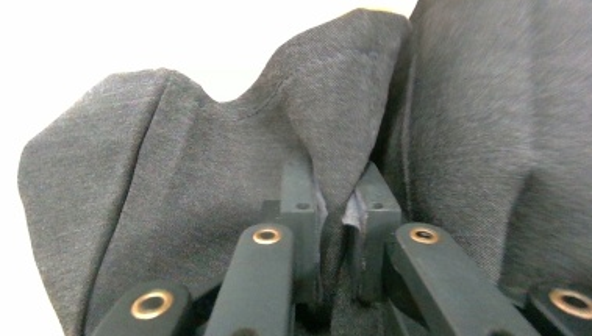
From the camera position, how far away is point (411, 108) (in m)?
0.10

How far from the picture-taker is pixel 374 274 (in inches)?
3.23

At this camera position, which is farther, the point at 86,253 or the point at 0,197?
the point at 0,197

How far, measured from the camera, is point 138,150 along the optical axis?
4.14 inches

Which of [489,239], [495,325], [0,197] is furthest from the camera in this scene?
[0,197]

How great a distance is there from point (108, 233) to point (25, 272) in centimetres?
8.3

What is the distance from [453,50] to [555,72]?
2.6cm

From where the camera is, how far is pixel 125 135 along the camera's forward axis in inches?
4.10

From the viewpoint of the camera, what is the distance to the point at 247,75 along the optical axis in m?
0.25

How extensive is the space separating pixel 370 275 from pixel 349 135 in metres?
0.04

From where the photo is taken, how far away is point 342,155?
0.09 metres

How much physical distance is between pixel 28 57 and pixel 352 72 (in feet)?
0.81

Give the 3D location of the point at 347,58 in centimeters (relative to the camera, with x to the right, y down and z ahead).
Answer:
(1.5, -3.2, 9.7)

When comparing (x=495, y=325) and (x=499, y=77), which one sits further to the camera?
(x=499, y=77)

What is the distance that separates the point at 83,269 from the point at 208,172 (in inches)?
1.76

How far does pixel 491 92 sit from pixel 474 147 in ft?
0.05

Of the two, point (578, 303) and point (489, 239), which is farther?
point (489, 239)

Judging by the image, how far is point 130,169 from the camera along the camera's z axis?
10.2 centimetres

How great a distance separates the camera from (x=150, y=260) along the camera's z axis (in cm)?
9.9

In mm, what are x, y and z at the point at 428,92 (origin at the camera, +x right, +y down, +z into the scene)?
(38, -21, 96)

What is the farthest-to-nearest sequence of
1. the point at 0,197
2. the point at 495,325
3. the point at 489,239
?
the point at 0,197 → the point at 489,239 → the point at 495,325

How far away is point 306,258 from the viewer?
3.11 inches

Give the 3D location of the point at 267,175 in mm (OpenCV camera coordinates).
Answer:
(-9, 2, 109)
